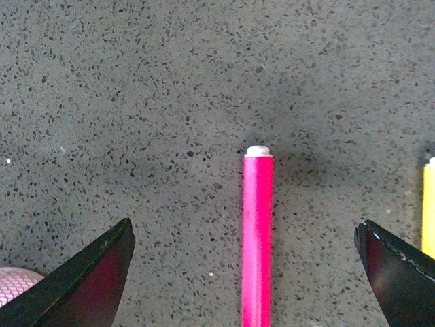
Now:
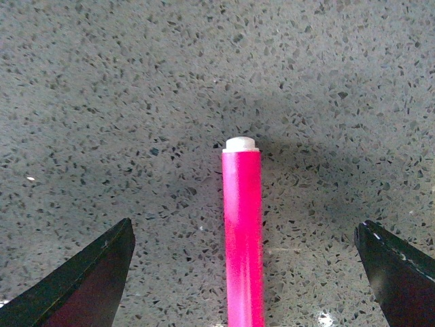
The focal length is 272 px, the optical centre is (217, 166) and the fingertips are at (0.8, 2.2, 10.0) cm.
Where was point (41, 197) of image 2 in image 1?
[98, 185]
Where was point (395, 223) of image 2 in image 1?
[375, 219]
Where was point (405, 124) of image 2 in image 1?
[386, 142]
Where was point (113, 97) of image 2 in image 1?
[160, 110]
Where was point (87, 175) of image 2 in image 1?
[136, 169]
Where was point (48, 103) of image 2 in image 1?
[109, 112]
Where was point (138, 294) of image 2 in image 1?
[171, 266]
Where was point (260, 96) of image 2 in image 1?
[274, 115]
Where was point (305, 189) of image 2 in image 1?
[307, 189]
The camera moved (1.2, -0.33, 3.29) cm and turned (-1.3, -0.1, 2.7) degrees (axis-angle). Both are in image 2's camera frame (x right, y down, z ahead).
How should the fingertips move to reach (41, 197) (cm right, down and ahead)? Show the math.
Same point in image 1: (98, 185)
Lens distortion: small
With the camera's turn undone = (98, 185) rotated by (1.3, 0.1, -2.7) degrees = (100, 184)
Disparity in x = 100 − 41 = 59 px
Pixels from centre = 100 − 217 = -117 px
Depth = (focal length × move right − pixels from centre × move ahead) ÷ disparity = (272 × 1.2 − (-117) × 3.29) ÷ 59 = (326.4 − (-384.93)) ÷ 59 = 711.33 ÷ 59 = 12.1 cm
Right of the camera ≈ -8.0 cm
Down from the camera ≈ 1.4 cm
From the fingertips = (right, down, depth) − fingertips = (-8.0, 1.4, 12.1) − (0.8, 2.2, 10.0) = (-8.8, -0.8, 2.1) cm
Between the fingers? no
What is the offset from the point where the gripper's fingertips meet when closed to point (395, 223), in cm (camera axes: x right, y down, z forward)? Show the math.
Same point in image 1: (375, 219)
Lens distortion: small
With the camera's turn undone = (375, 219) rotated by (1.3, 0.1, -2.7) degrees = (377, 205)
Disparity in x = 377 − 395 = -18 px
Pixels from centre = 377 − 217 = 160 px
Depth = (focal length × move right − pixels from centre × move ahead) ÷ disparity = (272 × 1.2 − 160 × 3.29) ÷ (-18) = (326.4 − 526.4) ÷ (-18) = -200 ÷ (-18) = 11.1 cm
Right of the camera = (x − centre x) × depth ÷ focal length = (395 − 217) × 11.1 ÷ 272 = 7.3 cm
Down from the camera = (y − centre y) × depth ÷ focal length = (223 − 166) × 11.1 ÷ 272 = 2.3 cm
From the fingertips = (right, down, depth) − fingertips = (7.3, 2.3, 11.1) − (0.8, 2.2, 10.0) = (6.5, 0.1, 1.1) cm
Between the fingers? no
